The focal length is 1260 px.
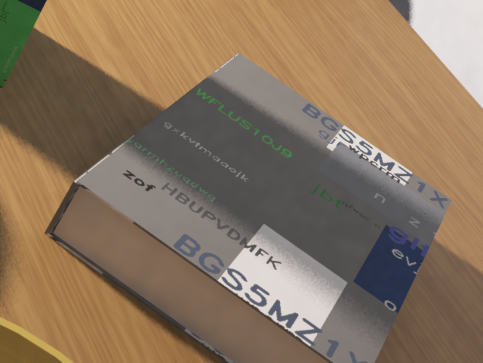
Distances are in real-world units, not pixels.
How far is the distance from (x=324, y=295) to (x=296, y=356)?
36 millimetres

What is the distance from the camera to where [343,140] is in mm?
606

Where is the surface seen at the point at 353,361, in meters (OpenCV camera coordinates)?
(0.041, 0.065, 0.458)

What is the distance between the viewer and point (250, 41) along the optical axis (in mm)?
715

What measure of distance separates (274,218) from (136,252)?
0.235 ft

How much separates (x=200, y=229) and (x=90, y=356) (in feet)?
0.236

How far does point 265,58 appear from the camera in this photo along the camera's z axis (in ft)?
2.320

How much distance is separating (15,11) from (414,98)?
1.075 ft

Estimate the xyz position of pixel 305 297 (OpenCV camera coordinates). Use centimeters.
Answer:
(2.4, 4.4, 47.5)

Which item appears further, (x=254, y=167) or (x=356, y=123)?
(x=356, y=123)

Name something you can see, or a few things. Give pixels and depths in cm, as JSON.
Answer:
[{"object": "book", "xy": [256, 224], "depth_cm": 50.0}]

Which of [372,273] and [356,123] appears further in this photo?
[356,123]

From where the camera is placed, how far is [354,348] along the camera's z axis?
1.525 ft

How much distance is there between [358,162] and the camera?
0.594m

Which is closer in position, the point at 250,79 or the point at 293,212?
the point at 293,212

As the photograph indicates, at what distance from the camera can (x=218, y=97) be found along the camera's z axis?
57.2cm

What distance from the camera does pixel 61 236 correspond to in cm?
47.1

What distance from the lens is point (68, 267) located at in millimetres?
462
